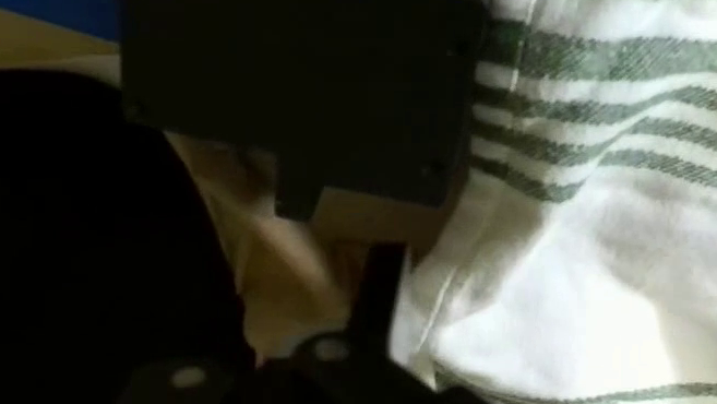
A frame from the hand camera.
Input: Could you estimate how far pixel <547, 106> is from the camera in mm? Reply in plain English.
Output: The camera is 212 mm from pixel <547, 106>.
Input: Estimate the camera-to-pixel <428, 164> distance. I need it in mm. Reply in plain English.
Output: I'd say 212 mm.
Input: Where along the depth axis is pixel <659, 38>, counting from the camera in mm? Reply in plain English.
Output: Looks like 212 mm.
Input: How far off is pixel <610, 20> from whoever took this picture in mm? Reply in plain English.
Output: The depth is 204 mm.
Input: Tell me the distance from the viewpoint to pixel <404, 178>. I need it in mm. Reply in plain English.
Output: It's roughly 216 mm from the lens.
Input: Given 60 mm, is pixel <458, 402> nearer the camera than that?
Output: Nope
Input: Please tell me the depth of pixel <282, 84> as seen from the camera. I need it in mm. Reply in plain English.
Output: The depth is 206 mm.
